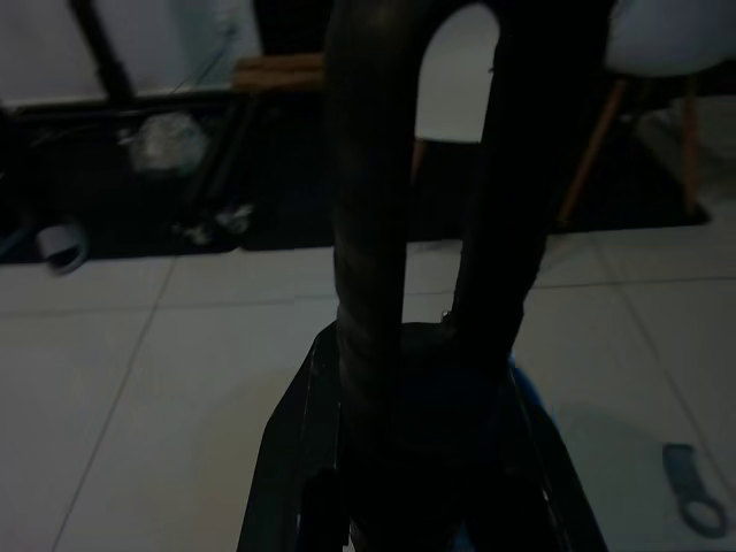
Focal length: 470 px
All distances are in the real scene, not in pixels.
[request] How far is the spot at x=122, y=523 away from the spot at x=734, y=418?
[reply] 114.2 centimeters
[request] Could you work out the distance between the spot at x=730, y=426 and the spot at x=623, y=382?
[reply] 18.8 centimeters
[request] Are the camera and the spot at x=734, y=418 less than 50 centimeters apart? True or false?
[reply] false
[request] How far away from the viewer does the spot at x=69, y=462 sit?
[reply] 90.1 centimeters
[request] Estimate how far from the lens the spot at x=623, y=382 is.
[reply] 92.7 centimeters
